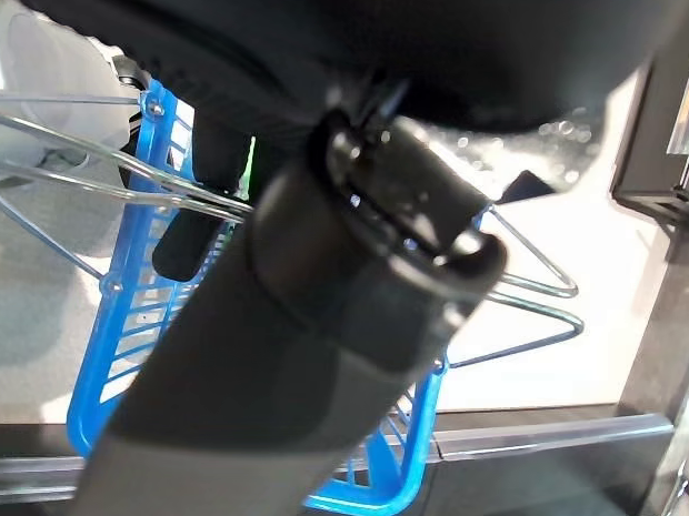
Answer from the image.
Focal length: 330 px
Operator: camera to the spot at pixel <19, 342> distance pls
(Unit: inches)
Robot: I'd estimate 17.2in.
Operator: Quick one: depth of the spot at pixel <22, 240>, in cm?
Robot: I'd estimate 42.1cm.
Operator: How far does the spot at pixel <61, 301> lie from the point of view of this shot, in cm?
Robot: 44.8cm or so.
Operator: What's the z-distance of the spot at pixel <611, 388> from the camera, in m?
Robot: Somewhere near 0.991m.
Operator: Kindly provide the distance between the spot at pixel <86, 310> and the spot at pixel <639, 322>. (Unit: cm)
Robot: They're about 133.1cm apart.
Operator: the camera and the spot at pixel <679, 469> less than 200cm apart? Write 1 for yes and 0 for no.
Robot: 1
